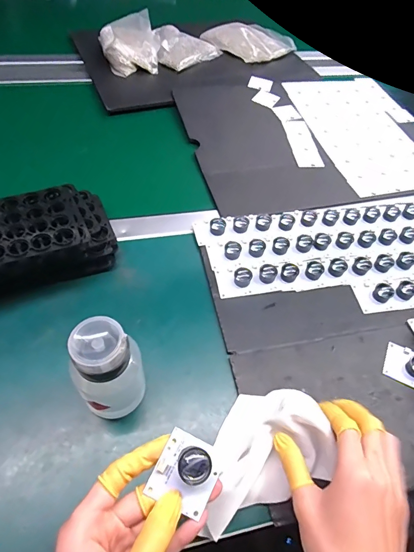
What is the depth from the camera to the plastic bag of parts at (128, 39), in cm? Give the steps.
Opposite edges: (132, 13), (154, 74)
Physical span parallel to the image plane ≈ 13.9 cm
Span in the image = √((154 - 132)² + (74 - 13)²) = 65 px
Focal length ≈ 360 px
Distance = focal length · physical span / span in the image = 360 · 13.9 / 65 = 77.0 cm
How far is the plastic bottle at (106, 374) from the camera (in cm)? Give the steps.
Opposite edges: (106, 316), (106, 419)
Physical span parallel to the image plane ≈ 9.3 cm
Span in the image = 419 - 316 = 103 px
Distance = focal length · physical span / span in the image = 360 · 9.3 / 103 = 32.5 cm
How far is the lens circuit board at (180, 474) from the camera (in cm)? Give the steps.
Opposite edges: (189, 433), (155, 501)
Physical span parallel to the image plane ≈ 5.2 cm
Span in the image = √((189 - 155)² + (501 - 433)²) = 76 px
Distance = focal length · physical span / span in the image = 360 · 5.2 / 76 = 24.6 cm
